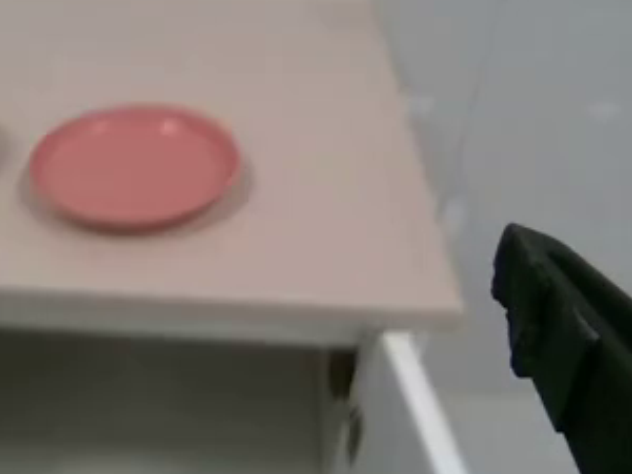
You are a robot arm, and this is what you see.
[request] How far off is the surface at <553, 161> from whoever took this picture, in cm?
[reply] 114.4 centimetres.
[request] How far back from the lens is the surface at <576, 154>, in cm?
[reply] 113.8 centimetres.
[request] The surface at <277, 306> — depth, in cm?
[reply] 45.1 centimetres.
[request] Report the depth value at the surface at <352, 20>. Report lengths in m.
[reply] 0.823 metres.
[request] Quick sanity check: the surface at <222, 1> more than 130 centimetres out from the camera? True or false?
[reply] False.
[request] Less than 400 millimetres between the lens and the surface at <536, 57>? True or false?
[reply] False.
